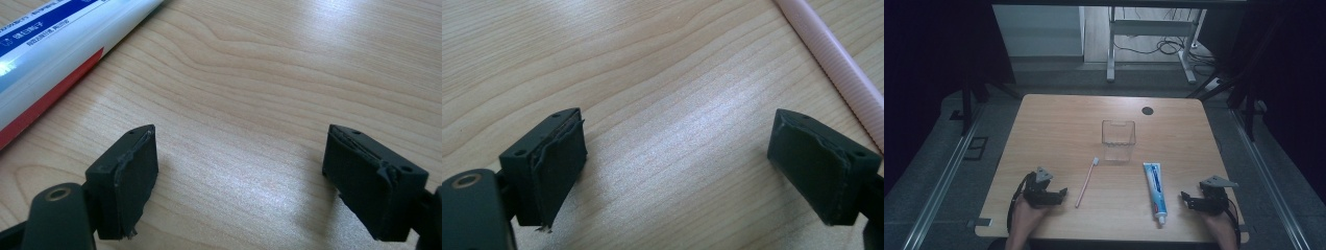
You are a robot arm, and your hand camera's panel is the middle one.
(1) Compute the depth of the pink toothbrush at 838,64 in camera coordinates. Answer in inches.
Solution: about 4.8 inches
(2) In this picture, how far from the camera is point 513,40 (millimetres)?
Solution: about 129 millimetres
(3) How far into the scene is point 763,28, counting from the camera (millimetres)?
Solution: about 136 millimetres
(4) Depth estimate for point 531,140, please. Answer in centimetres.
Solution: about 6.8 centimetres
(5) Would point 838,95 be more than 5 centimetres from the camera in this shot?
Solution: yes
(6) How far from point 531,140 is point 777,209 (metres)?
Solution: about 0.096 metres
